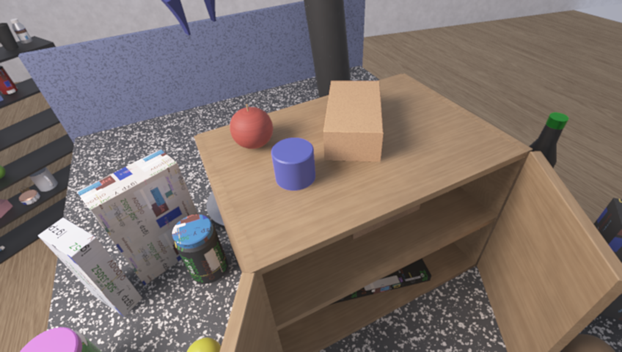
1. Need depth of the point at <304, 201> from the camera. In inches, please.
17
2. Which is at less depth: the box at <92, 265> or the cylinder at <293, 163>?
cylinder
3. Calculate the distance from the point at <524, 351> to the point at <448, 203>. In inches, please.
9
